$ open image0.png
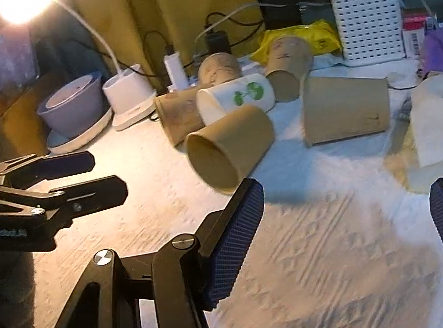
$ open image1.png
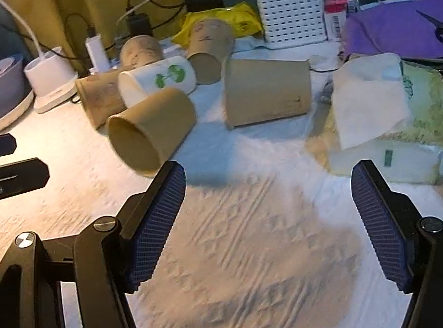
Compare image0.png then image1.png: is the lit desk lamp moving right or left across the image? left
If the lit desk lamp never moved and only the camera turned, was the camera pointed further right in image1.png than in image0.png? yes
